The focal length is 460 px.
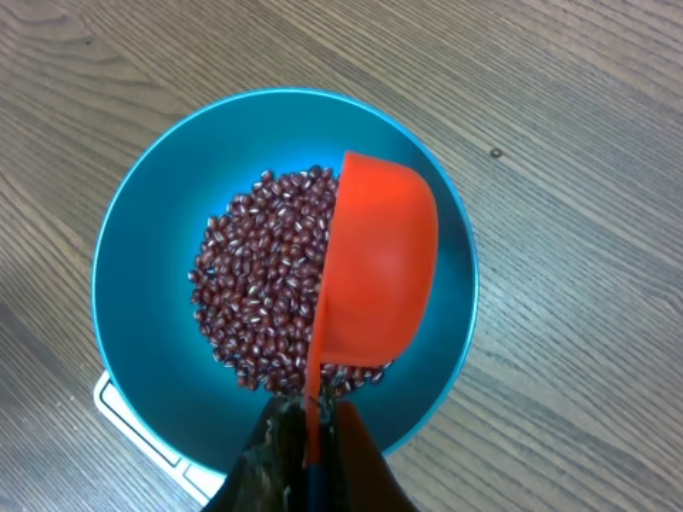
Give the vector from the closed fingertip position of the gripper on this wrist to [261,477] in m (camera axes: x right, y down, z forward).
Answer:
(-0.007, -0.005, -0.034)

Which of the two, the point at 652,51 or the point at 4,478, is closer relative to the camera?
the point at 652,51

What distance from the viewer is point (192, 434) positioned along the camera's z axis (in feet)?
0.66

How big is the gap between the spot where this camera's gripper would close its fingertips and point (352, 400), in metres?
0.14

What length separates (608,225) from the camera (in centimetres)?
27.6

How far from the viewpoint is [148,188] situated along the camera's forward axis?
0.705 ft

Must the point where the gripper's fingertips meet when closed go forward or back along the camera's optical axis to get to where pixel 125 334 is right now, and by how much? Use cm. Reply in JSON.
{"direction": "forward", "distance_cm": 11.4}

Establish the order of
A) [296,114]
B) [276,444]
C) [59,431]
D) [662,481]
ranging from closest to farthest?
[276,444], [296,114], [662,481], [59,431]

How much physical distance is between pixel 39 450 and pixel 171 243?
0.19 metres

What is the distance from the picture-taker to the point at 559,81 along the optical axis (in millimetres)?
288

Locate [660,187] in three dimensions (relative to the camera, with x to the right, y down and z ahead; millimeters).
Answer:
(187, -40, 274)

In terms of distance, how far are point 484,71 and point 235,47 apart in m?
0.17

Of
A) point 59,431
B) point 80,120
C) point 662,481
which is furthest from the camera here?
point 80,120

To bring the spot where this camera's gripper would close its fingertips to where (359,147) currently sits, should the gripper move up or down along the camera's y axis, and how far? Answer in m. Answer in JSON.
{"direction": "up", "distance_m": 0.087}

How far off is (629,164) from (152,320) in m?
0.28

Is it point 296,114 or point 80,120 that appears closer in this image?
point 296,114

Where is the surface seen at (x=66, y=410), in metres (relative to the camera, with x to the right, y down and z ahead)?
(-0.186, 0.105, 0.304)

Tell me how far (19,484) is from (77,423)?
5.9 centimetres

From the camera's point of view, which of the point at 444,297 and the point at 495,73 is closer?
the point at 444,297

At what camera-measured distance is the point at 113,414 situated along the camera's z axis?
284 mm

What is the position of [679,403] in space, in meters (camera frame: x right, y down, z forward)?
(0.187, 0.082, 0.261)

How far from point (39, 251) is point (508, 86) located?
0.34m

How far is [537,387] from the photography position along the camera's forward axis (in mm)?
271

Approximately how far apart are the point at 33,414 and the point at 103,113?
0.22m

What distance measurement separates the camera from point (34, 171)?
1.070 ft

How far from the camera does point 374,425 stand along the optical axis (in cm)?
20.2

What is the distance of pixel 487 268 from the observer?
28.1 cm
